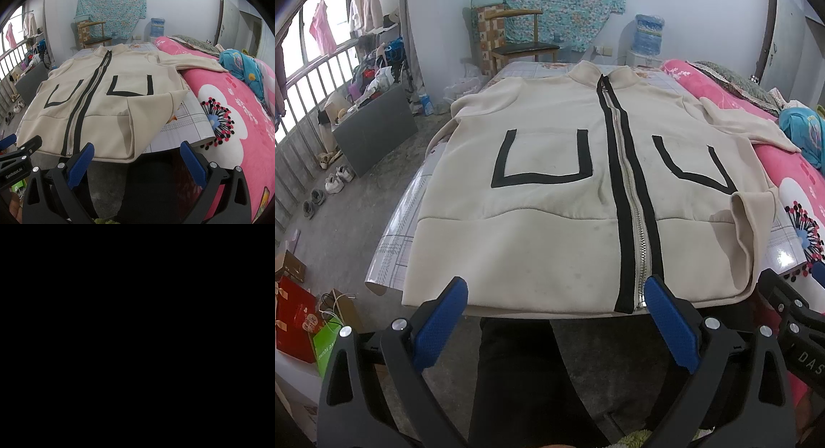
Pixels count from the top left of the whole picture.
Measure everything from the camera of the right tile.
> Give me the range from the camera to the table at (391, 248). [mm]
Close to 204 millimetres.
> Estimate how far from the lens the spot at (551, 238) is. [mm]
Roughly 192 millimetres from the viewpoint.
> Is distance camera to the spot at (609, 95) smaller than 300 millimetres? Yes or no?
no
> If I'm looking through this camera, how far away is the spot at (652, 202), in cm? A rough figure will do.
22 centimetres from the camera.
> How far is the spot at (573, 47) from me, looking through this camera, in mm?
The camera is 1494 millimetres from the spot at (573, 47).
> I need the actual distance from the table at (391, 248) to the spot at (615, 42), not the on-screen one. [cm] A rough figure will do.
They're about 222 centimetres apart.
